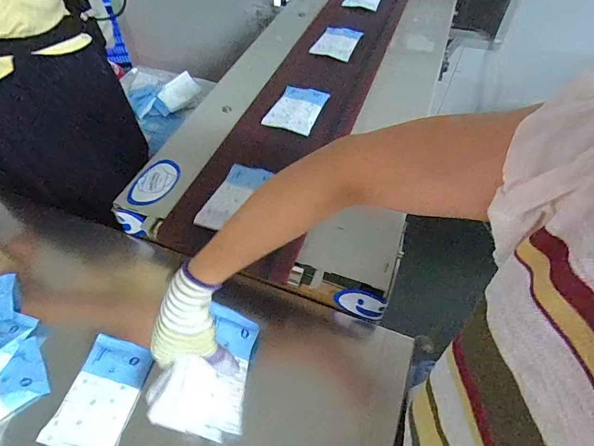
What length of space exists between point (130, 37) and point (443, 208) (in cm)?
161.3

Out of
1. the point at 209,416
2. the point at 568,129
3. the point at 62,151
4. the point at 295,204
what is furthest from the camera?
the point at 62,151

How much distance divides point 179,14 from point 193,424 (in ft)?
4.68

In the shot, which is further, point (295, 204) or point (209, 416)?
point (209, 416)

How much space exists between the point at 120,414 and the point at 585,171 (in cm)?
50.6

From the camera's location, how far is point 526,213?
23.8 centimetres

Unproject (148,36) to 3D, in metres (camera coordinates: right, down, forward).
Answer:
(-0.601, -0.753, 1.475)

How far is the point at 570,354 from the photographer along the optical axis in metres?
0.22

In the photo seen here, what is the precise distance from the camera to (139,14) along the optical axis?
1409 mm

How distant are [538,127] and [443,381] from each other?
216mm

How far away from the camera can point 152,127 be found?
1.01 m

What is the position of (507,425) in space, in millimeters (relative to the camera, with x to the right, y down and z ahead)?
(139, 135, 256)

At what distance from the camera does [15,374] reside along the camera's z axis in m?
0.46

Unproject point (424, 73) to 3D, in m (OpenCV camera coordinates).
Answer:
(0.475, -0.561, 1.427)

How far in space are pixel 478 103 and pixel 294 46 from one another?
884mm

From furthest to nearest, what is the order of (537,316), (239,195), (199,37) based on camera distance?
(199,37)
(239,195)
(537,316)

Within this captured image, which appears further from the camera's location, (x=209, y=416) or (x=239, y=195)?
(x=239, y=195)

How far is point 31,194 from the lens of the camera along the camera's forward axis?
2.119 ft

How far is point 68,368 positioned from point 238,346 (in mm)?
689

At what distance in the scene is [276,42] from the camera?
1006mm

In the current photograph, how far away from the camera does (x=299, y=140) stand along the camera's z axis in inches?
26.11

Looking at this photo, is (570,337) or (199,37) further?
(199,37)

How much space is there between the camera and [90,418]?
0.43m
